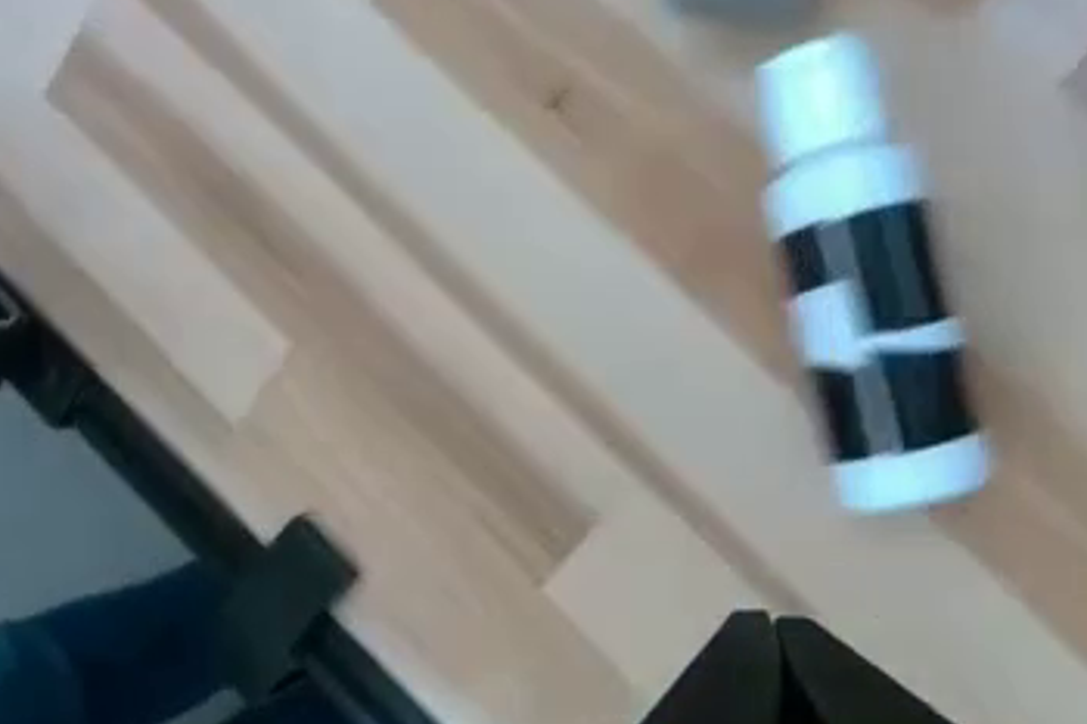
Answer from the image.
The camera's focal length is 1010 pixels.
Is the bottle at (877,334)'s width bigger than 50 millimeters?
No.
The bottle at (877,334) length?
98 millimeters.
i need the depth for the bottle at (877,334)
205 millimeters.
